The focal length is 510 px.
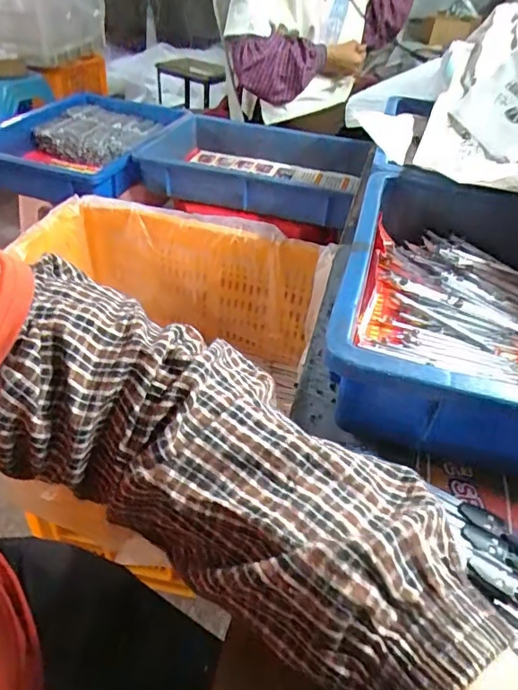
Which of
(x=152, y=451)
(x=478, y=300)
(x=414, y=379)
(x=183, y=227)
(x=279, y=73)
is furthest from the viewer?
(x=279, y=73)

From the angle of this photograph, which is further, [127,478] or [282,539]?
[127,478]

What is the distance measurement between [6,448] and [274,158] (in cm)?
103.0

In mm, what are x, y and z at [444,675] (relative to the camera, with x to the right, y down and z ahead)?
(58, 102, 159)

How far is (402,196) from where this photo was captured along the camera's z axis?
0.506 meters

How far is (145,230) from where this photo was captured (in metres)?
0.818

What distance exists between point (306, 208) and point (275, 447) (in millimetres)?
751

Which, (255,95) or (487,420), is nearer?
(487,420)

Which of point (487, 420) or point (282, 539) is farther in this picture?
point (487, 420)

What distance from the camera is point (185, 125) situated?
112.1 cm

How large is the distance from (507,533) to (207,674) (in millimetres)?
225

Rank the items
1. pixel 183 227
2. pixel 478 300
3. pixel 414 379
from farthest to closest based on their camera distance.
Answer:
1. pixel 183 227
2. pixel 478 300
3. pixel 414 379

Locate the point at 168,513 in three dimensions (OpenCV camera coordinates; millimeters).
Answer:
(-40, 74, 226)

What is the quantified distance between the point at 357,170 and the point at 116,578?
88.4 cm

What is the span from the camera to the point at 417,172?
476 mm

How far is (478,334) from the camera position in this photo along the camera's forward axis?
1.351 feet

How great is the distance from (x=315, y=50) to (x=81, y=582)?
129.8cm

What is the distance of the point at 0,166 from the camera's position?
0.920m

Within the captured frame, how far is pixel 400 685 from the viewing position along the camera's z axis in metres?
0.163

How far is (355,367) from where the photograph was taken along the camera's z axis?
27.8cm

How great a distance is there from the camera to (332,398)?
0.362 m

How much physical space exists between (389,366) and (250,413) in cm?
9.0

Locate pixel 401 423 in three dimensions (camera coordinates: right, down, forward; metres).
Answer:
(0.087, 0.048, 0.314)
